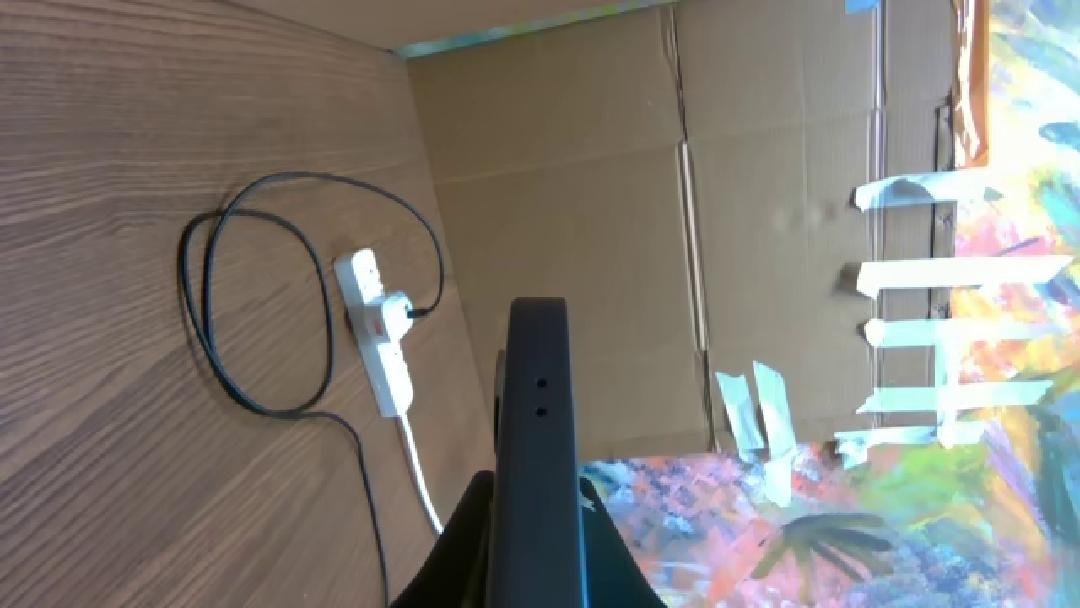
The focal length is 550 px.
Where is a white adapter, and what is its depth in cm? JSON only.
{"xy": [380, 321], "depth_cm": 61.9}
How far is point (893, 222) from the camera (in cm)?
91.9
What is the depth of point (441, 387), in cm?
88.3
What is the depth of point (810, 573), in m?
1.183
